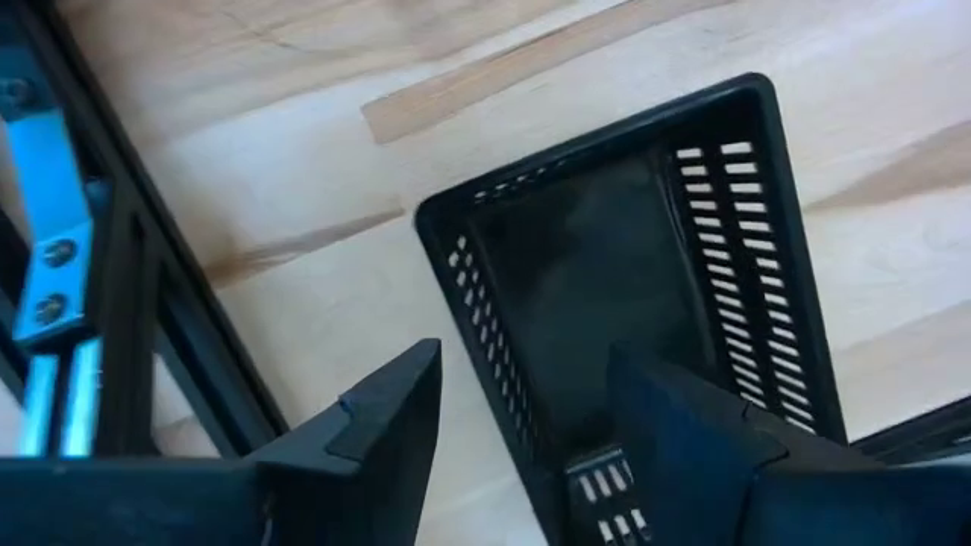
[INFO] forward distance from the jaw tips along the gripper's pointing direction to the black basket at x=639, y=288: 4.0 inches
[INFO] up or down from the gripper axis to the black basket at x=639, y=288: down
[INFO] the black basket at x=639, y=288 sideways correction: 2.2 inches right
